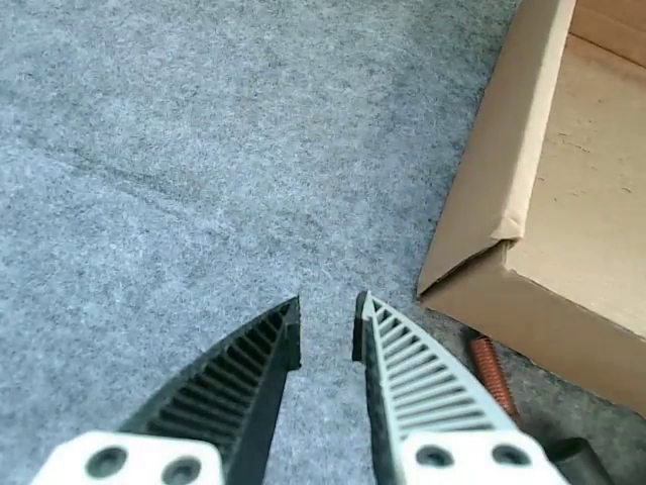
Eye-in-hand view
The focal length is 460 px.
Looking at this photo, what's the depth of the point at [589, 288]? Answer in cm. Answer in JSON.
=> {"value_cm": 18.1}
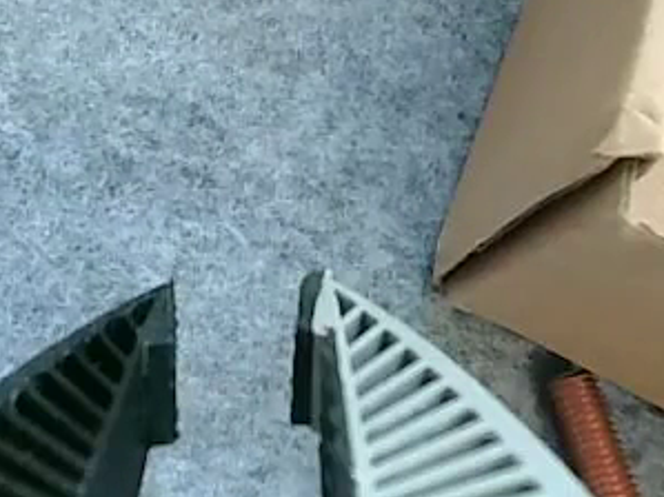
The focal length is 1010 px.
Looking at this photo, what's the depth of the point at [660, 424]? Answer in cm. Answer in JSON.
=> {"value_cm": 18.2}
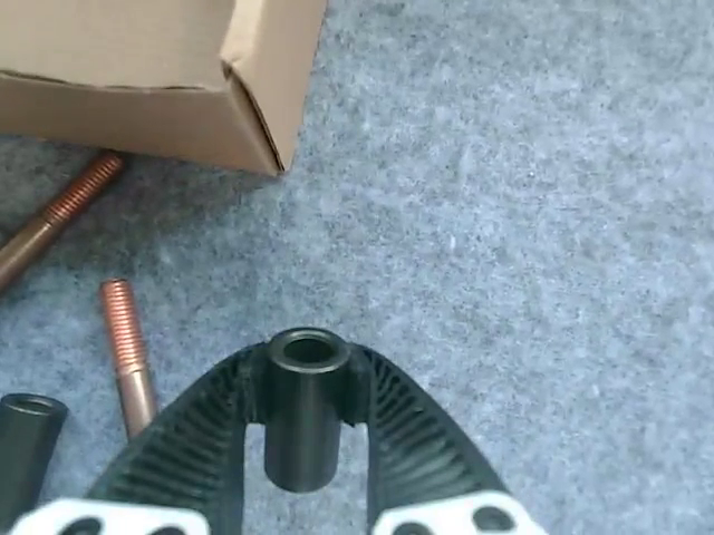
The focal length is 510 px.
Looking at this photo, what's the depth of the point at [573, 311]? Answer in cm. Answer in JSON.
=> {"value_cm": 15.5}
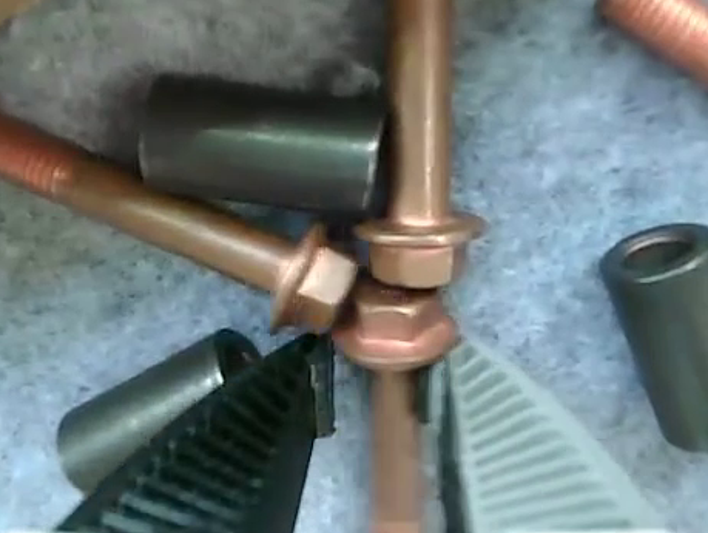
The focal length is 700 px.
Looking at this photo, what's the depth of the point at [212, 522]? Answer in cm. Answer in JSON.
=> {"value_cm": 8.5}
